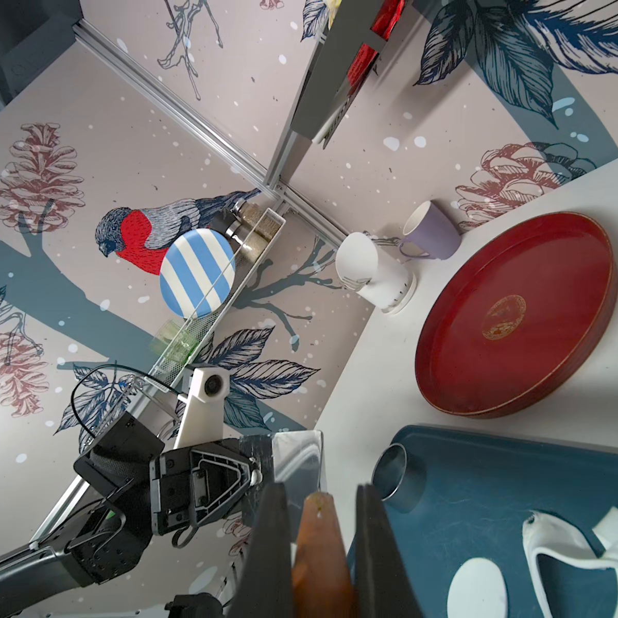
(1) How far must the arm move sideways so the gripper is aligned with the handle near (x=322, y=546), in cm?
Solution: 0.5 centimetres to the left.
